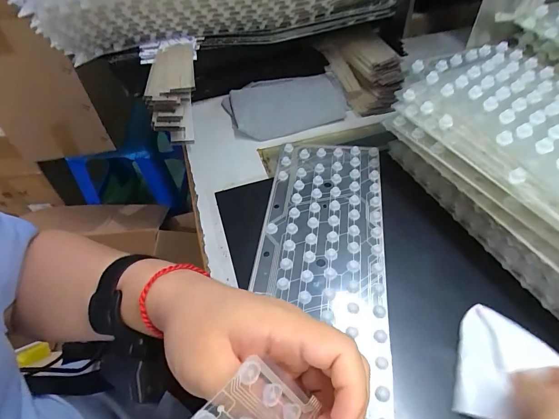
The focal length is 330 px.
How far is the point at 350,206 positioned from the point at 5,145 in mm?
1288

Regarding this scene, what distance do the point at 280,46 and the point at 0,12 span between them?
2.095 ft

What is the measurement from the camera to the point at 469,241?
31.4 centimetres

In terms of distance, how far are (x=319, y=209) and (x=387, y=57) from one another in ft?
0.803

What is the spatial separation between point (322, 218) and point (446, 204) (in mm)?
119

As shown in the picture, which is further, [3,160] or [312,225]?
[3,160]

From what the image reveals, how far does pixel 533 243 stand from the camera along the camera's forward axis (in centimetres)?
23.3

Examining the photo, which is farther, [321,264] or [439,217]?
[439,217]

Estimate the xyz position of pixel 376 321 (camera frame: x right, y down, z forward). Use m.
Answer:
(0.073, 0.084, 0.252)

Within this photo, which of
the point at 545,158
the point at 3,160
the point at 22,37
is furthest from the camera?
the point at 3,160

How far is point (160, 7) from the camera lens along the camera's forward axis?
1.174 ft

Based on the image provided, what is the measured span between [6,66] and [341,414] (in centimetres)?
94.2

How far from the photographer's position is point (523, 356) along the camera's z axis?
0.219 m

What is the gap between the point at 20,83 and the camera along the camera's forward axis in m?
0.761

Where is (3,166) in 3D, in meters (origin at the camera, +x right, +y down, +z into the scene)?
(-0.949, -0.148, 1.146)

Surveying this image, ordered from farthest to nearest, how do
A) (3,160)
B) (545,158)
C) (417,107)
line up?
1. (3,160)
2. (417,107)
3. (545,158)

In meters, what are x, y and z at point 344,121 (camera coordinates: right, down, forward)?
(0.084, -0.114, 0.430)

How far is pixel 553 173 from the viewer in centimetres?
22.8

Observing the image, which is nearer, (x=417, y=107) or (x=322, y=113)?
(x=417, y=107)

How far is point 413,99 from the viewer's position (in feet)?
1.004

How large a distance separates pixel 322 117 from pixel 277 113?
0.190ft

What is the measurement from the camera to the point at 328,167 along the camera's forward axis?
1.211 feet

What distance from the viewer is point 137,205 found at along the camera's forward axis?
1.240 m
